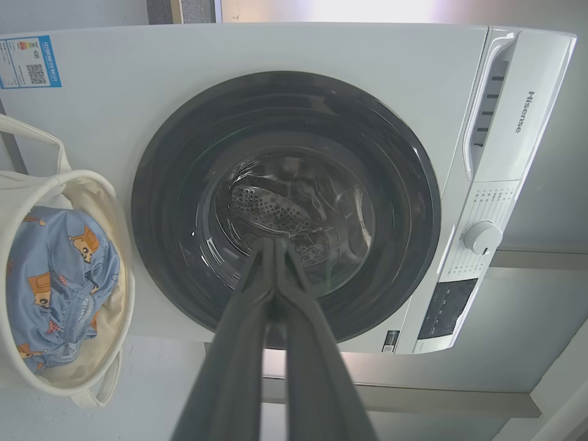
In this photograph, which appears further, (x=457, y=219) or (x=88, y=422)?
(x=88, y=422)

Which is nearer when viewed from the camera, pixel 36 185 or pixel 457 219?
pixel 36 185

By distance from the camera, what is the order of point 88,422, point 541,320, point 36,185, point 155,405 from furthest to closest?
point 541,320 → point 155,405 → point 88,422 → point 36,185

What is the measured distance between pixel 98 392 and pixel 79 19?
2.629 ft

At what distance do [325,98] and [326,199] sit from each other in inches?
7.30

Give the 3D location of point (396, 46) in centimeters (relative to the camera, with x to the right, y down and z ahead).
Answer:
(13.2, -22.6, 38.7)

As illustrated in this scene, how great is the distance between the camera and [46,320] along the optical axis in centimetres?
38.3

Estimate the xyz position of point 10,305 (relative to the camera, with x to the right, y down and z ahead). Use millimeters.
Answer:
(-339, 102, 337)

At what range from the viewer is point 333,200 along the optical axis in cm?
53.1

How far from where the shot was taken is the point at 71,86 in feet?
1.38

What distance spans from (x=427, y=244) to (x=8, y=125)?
61.0cm

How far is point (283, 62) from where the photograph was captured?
40.3cm

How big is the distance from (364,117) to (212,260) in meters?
0.37

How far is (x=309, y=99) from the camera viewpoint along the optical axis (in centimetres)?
39.7

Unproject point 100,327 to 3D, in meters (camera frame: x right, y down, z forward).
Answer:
(-0.334, 0.186, 0.506)

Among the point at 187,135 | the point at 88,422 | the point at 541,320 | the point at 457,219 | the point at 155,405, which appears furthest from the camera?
the point at 541,320

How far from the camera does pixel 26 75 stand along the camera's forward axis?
0.41 metres

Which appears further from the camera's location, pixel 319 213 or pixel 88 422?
pixel 88 422

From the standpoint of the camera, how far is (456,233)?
52.4 centimetres

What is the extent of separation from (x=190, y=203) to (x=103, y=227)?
0.521 feet

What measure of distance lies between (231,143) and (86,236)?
246 millimetres

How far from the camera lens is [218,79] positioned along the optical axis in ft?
1.36

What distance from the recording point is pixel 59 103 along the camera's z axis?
43.4 cm
